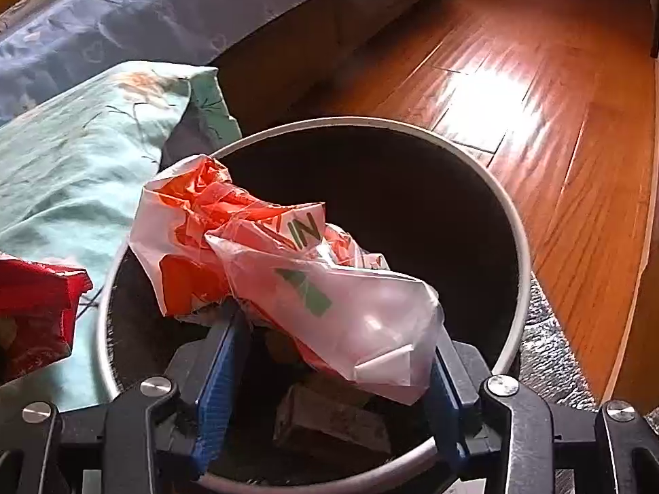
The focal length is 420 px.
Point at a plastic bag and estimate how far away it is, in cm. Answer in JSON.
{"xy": [204, 240], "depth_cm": 11.9}
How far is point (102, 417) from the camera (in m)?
0.068
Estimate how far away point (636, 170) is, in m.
0.707
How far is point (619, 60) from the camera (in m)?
0.984
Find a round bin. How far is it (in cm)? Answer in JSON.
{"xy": [411, 196], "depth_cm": 23.6}
